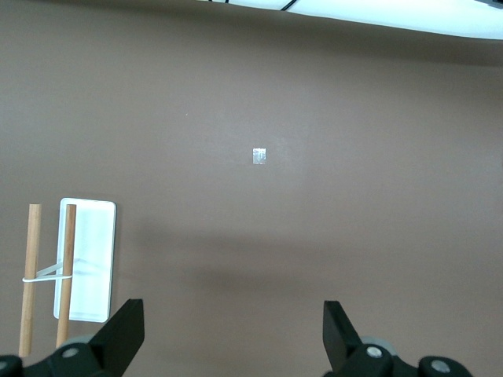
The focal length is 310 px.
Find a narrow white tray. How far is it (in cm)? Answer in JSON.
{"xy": [95, 223], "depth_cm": 59.8}
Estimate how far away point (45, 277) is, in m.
0.485
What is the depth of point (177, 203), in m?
0.602
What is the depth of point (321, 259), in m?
0.606
